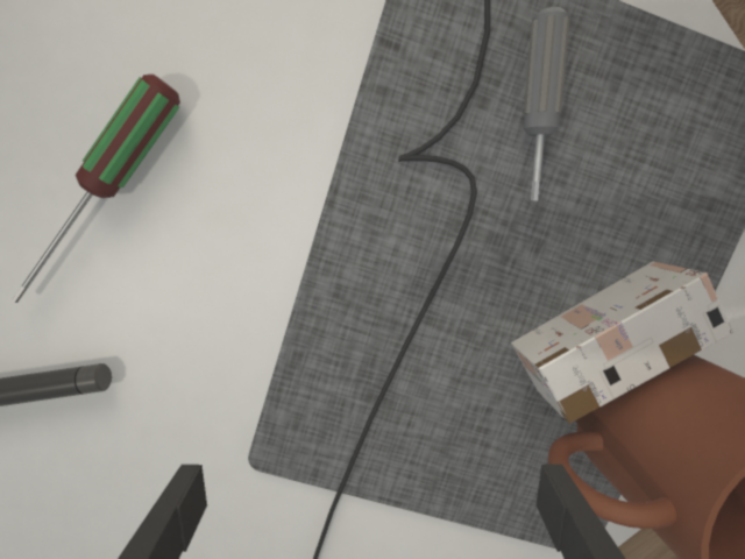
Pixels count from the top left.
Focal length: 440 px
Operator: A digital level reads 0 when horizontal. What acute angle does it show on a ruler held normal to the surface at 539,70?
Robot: 38°
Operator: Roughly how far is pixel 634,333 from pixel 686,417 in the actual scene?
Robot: 1.6 in
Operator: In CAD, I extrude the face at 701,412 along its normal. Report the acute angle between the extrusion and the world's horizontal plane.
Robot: 0°
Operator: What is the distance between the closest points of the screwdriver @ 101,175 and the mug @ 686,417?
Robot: 10.0 in
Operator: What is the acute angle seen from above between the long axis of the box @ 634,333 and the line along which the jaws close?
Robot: 31°
